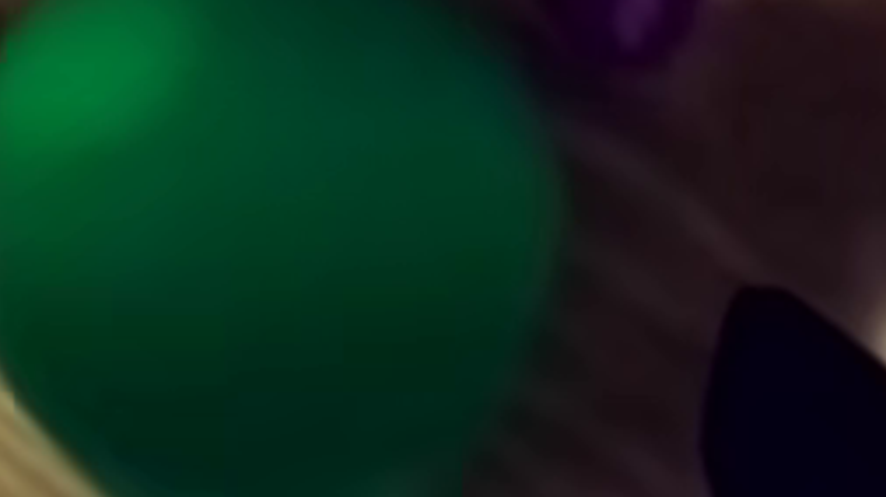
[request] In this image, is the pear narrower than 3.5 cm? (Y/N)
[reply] N
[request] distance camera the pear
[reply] Its depth is about 12.1 cm.
